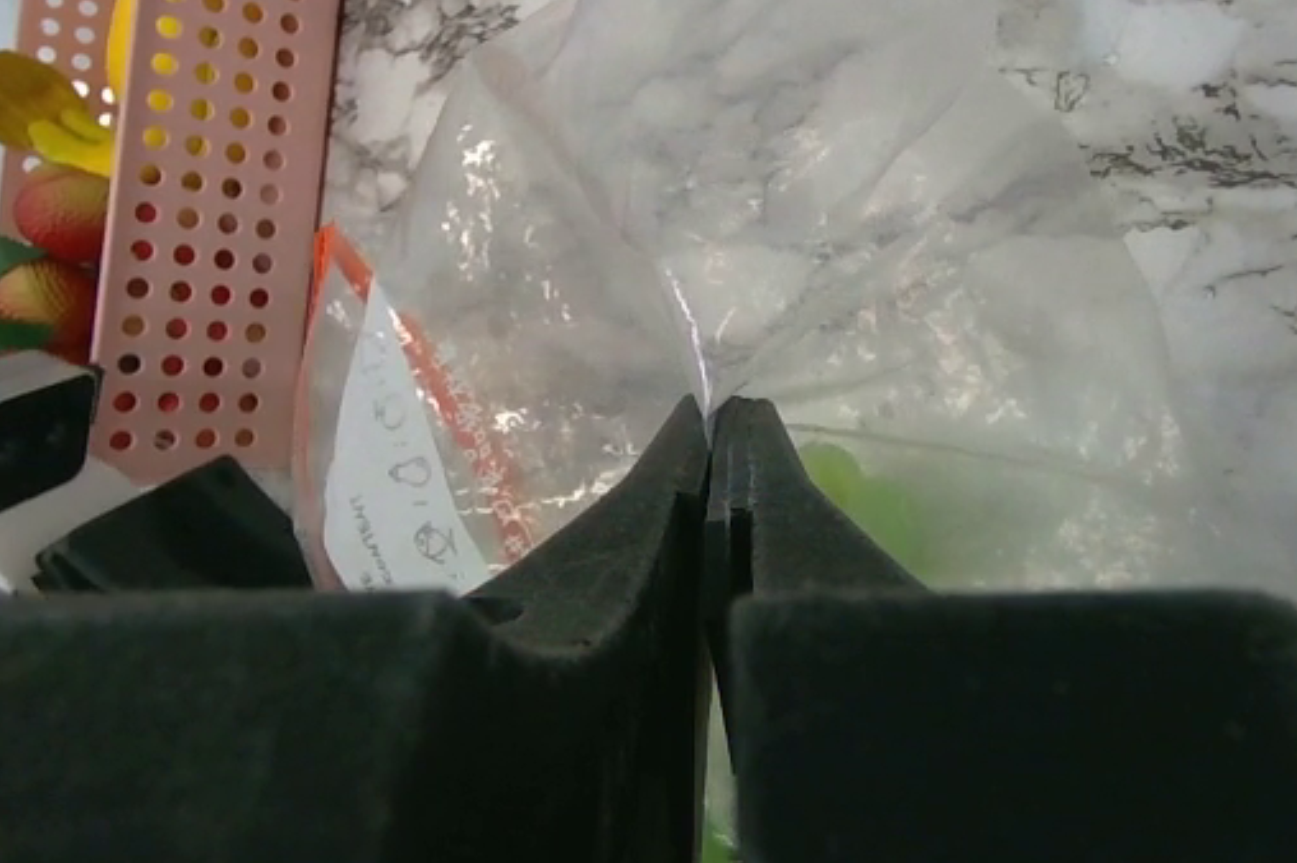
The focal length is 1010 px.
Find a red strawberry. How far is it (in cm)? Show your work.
Pixel: (62, 200)
Edge pixels: (14, 204), (104, 222)
Size in pixels = sqrt((104 - 14)^2 + (222 - 204)^2) = 92 px
Actual size ≈ 3.7 cm
Depth = focal length * actual size / size in pixels = 1010 * 3.7 / 92 = 40.6 cm
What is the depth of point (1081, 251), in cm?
20.7
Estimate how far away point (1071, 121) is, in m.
0.211
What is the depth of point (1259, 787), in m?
0.030
